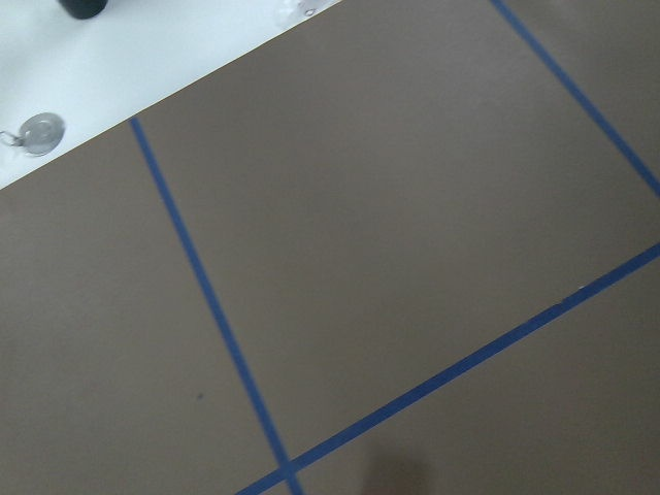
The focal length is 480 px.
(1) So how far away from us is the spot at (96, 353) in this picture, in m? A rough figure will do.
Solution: 0.46 metres
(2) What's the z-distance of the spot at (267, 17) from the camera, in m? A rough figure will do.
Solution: 0.65 metres
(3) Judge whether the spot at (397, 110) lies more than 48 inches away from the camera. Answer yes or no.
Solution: no
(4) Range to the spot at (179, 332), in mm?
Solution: 454 millimetres
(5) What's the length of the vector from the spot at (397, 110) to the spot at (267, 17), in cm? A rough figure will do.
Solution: 28 centimetres
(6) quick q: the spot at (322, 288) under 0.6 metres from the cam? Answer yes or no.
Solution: yes
